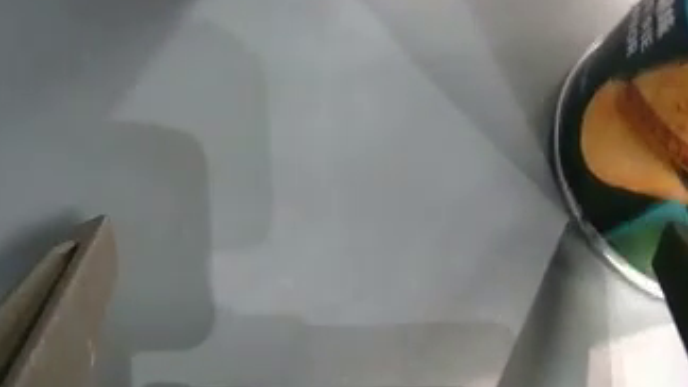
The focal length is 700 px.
> how far away is the spot at 663,152 from the camera in this shot
Tell me briefly.
0.126 m from the camera.
> From where this photo was taken, how far away is the spot at 119,113? Tell me briefly.
0.148 m.
> In this picture, how far from the camera is the spot at 434,9? Answer in a sentence.
It's roughly 0.163 m from the lens.
> How far is the spot at 663,152 from the spot at 546,52? Tell me briefly.
Roughly 0.046 m.
> How much is the distance from the spot at 119,113 to the spot at 623,288? Tell me briefly.
Close to 0.113 m.
> How far away does the spot at 277,56 sit from the point where this was shot? Answer in a sentence.
The camera is 0.156 m from the spot at 277,56.
